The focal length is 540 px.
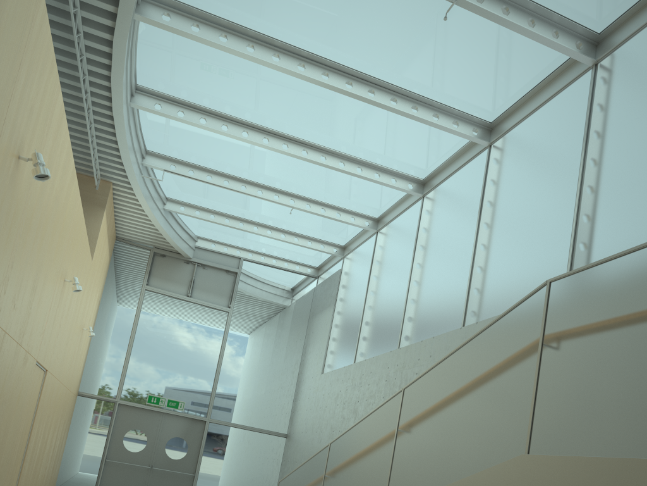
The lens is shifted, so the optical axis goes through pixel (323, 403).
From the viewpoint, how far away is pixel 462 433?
354 cm

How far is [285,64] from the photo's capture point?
613 cm

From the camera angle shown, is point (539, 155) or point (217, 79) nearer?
point (539, 155)

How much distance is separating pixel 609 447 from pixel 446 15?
465 centimetres

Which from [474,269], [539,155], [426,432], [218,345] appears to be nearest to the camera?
[426,432]

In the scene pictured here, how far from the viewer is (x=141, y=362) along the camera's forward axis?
11887 mm

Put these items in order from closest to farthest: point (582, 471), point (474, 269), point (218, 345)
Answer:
point (582, 471) < point (474, 269) < point (218, 345)

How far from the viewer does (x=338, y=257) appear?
1219 centimetres

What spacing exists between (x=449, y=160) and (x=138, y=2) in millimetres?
4492

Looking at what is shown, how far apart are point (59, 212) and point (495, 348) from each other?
4637 millimetres

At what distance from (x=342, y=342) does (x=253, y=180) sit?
11.2ft

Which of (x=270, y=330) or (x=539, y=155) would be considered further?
(x=270, y=330)

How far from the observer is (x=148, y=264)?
39.5 ft

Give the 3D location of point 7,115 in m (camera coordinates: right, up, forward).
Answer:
(-1.99, 1.82, 3.39)

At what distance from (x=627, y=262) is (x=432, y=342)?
475 centimetres

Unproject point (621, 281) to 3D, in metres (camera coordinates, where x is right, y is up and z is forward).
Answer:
(1.43, 0.59, 2.58)

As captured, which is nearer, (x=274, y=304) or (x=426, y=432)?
(x=426, y=432)

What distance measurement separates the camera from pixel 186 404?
39.9 feet

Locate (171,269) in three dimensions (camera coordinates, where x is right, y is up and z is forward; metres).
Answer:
(-3.48, 3.08, 12.28)

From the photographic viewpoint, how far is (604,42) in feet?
17.7

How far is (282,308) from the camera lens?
13101 mm

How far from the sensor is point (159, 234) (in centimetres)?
1132

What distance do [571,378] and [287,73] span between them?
529 cm
